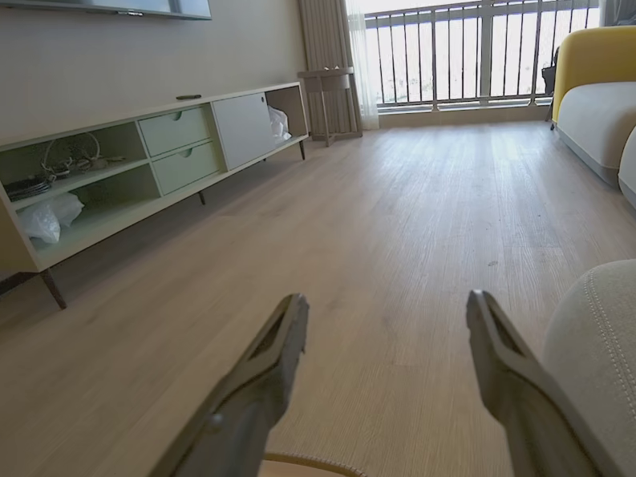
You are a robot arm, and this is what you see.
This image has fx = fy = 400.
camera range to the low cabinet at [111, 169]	1.42 m
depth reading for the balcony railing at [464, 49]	3.10 m
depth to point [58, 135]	1.21 m
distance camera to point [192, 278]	1.37 m
